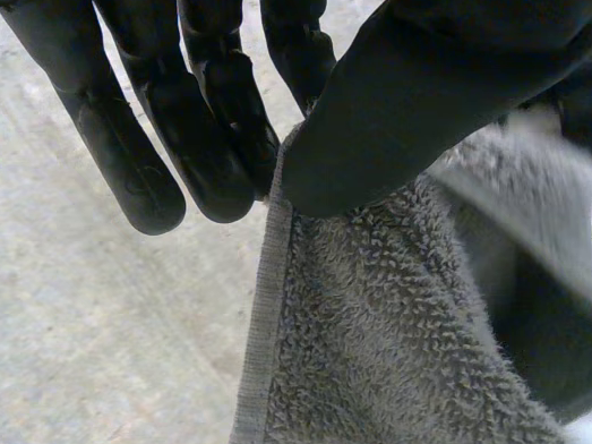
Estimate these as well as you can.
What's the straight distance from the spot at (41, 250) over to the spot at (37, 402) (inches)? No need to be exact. 8 in.
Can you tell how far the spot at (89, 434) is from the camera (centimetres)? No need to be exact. 60 cm.
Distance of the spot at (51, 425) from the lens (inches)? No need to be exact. 23 in.
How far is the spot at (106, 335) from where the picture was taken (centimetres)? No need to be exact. 63 cm.
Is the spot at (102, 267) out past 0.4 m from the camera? Yes.
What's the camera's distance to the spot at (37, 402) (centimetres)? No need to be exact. 58 cm.
